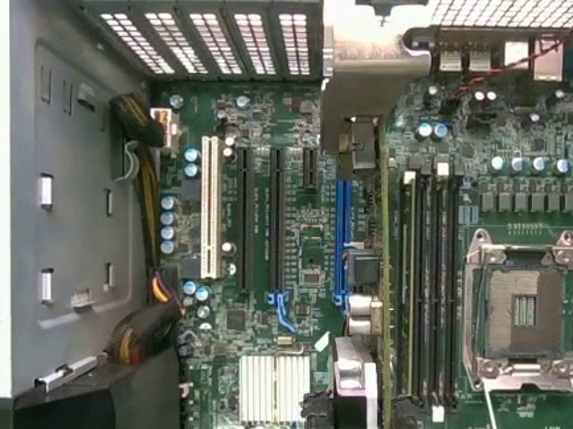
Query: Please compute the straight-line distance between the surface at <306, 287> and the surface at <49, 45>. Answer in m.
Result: 0.187 m
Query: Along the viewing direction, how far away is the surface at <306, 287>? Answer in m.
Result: 0.326 m
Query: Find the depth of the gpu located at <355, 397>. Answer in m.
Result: 0.132 m
